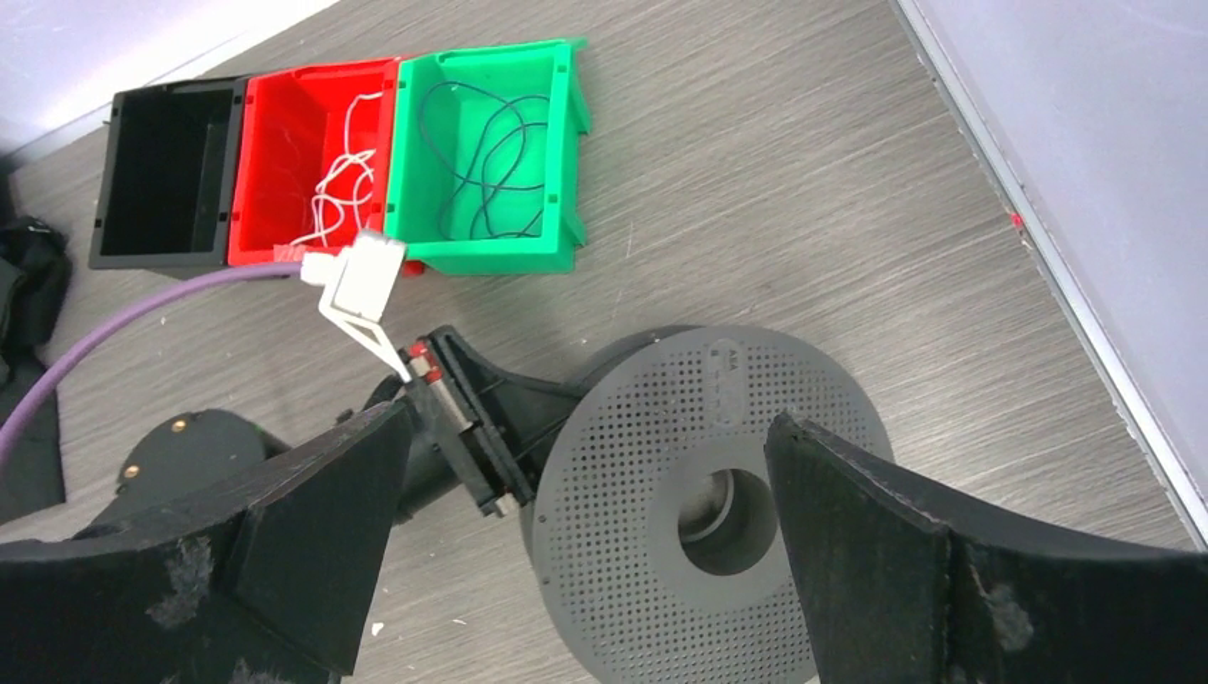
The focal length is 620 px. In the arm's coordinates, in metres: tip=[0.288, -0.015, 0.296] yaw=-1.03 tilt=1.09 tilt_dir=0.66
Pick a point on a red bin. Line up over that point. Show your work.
Red bin: pixel (262, 158)
Spot straight below the gripper: (678, 458)
Error right in the picture: about -0.291 m
Error up in the picture: about 0.216 m
Picture right, in the arm's axes = (cos(yaw), sin(yaw)) = (cos(-1.03), sin(-1.03)) = (0.515, -0.857)
Picture up, in the arm's axes = (-sin(yaw), cos(yaw)) = (0.857, 0.515)
Move = error right * picture right + error up * picture up = -0.291 * (0.515, -0.857) + 0.216 * (0.857, 0.515) = (0.035, 0.361) m
Target = tip + move = (0.288, -0.015) + (0.035, 0.361) = (0.323, 0.346) m
Distance to move = sqrt(0.035^2 + 0.361^2) = 0.363 m
Lined up before the move (within 0.02 m)? 0.363 >= 0.02, so no
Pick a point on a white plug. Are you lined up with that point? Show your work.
White plug: pixel (363, 278)
Spot straight below the gripper: (678, 458)
Error right in the picture: about -0.135 m
Error up in the picture: about 0.081 m
Picture right, in the arm's axes = (cos(yaw), sin(yaw)) = (cos(-1.03), sin(-1.03)) = (0.515, -0.857)
Picture up, in the arm's axes = (-sin(yaw), cos(yaw)) = (0.857, 0.515)
Move = error right * picture right + error up * picture up = -0.135 * (0.515, -0.857) + 0.081 * (0.857, 0.515) = (0.000, 0.157) m
Target = tip + move = (0.288, -0.015) + (0.000, 0.157) = (0.288, 0.142) m
Distance to move = sqrt(0.000^2 + 0.157^2) = 0.157 m
Lined up (within 0.02 m)? 0.157 >= 0.02, so no
